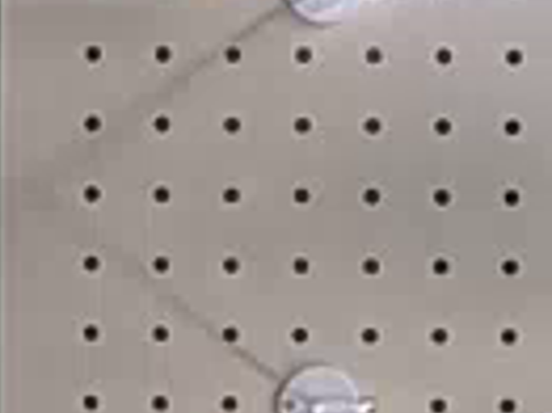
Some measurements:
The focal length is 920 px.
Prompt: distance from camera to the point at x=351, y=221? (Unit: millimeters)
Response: around 387 millimetres

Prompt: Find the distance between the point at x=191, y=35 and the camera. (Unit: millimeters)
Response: around 372 millimetres

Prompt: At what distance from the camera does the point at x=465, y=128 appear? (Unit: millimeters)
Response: around 388 millimetres

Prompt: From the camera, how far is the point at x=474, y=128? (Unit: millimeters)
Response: around 389 millimetres

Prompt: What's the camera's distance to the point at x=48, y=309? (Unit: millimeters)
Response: around 378 millimetres

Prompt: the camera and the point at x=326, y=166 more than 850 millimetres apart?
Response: no

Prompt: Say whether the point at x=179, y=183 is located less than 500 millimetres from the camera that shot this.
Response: yes

